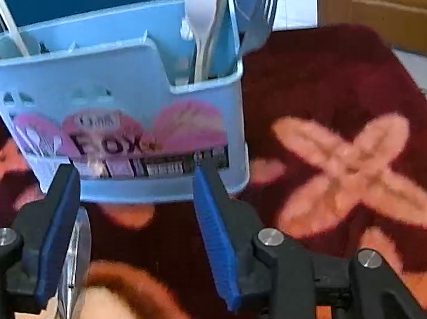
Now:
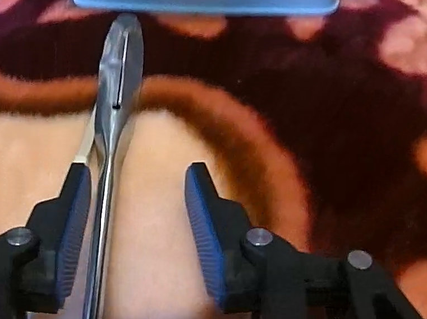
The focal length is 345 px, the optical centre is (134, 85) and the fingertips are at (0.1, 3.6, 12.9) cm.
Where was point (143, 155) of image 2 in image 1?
[90, 317]
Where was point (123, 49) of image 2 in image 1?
[76, 242]
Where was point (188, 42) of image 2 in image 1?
[123, 232]
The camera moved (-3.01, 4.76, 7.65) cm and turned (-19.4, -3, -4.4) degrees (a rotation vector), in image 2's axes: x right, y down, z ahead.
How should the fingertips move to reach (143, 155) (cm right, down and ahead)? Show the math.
Same point in image 1: (90, 317)
Lens distortion: too large to triangulate
Depth: about 14.6 cm
Right of the camera = (x - centre x) * depth / focal length = (143 - 134) * 14.6 / 345 = 0.4 cm
Down from the camera = (y - centre y) * depth / focal length = (155 - 85) * 14.6 / 345 = 3.0 cm
From the fingertips = (right, down, depth) - fingertips = (0.4, 3.0, 14.6) - (0.1, 3.6, 12.9) = (0.3, -0.6, 1.7) cm
Is that point where the fingertips would close? no
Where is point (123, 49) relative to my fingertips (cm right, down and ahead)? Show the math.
Same point in image 1: (76, 242)
Lens distortion: too large to triangulate
Depth: about 18.6 cm
Right of the camera = (x - centre x) * depth / focal length = (123 - 134) * 18.6 / 345 = -0.6 cm
Down from the camera = (y - centre y) * depth / focal length = (49 - 85) * 18.6 / 345 = -1.9 cm
From the fingertips = (right, down, depth) - fingertips = (-0.6, -1.9, 18.6) - (0.1, 3.6, 12.9) = (-0.7, -5.5, 5.7) cm
Is that point where the fingertips would close? no
